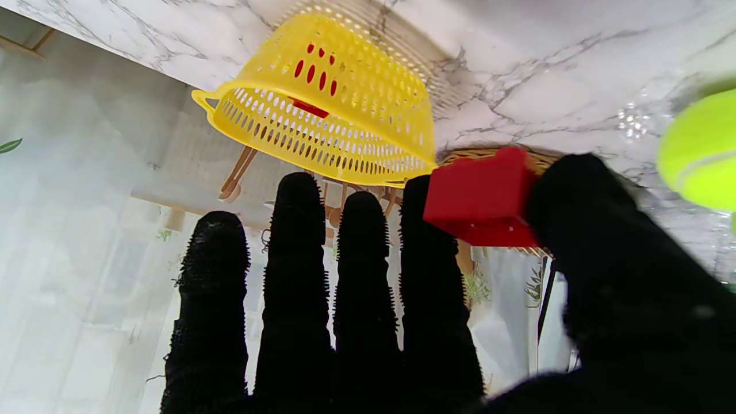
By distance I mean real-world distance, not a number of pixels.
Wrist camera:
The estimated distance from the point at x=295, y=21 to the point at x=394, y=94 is 0.075 m.
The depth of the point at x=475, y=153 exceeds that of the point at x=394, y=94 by 0.136 m.
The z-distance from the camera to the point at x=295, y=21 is 0.194 m.
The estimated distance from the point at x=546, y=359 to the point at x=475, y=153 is 1.457 m.
